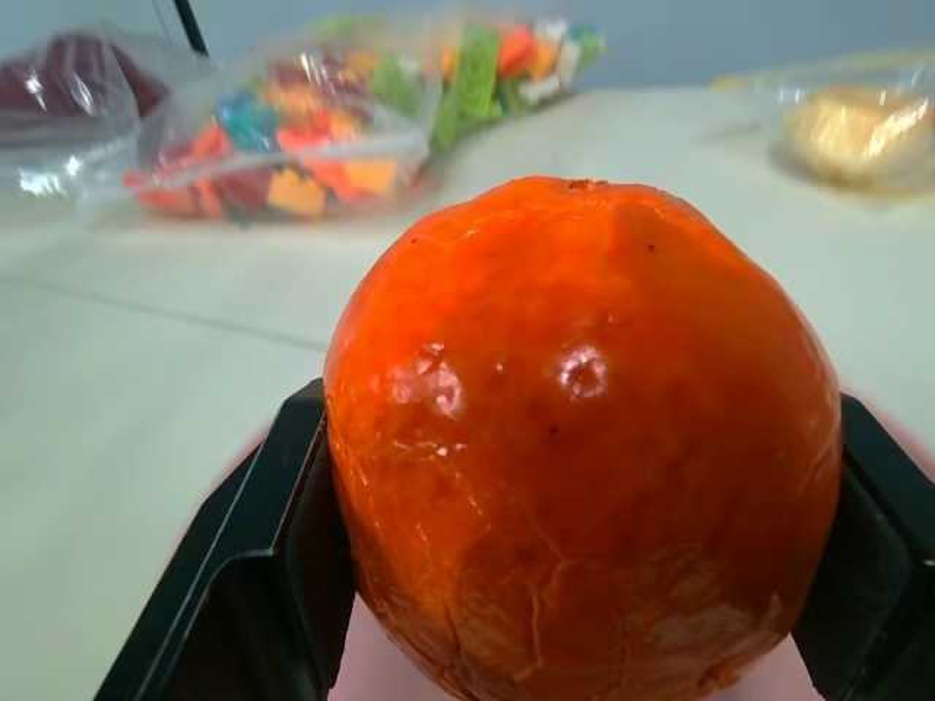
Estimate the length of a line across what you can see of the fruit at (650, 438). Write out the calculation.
True size ≈ 5.6 cm
Endpoints: (329, 438), (839, 438)
Size in pixels = 839 - 329 = 510 px
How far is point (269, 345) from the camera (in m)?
0.272
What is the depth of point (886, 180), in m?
0.315
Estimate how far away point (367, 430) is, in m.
0.061
